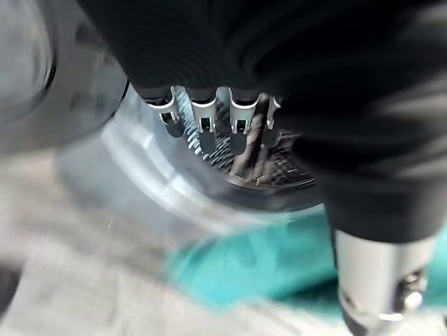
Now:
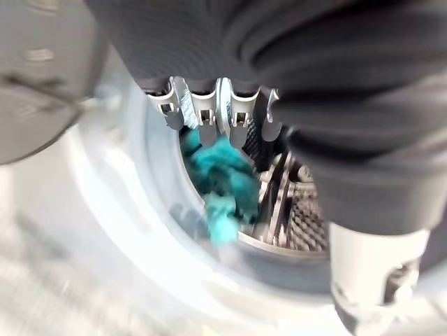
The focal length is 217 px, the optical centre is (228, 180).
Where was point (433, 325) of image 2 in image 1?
hidden
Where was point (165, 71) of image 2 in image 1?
on the gripper
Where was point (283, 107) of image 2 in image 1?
on the gripper
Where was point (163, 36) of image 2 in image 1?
on the gripper
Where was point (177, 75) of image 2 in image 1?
on the gripper
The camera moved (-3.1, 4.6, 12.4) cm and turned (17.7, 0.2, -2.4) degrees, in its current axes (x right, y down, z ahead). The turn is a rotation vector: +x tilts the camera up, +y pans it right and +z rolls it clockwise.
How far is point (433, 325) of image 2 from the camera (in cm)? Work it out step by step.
Match in image 1: hidden, so can't triangulate
Depth ≈ 21.4 cm
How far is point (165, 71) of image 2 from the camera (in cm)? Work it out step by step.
Match in image 1: it moves with the camera, so can't triangulate
Depth ≈ 7.6 cm
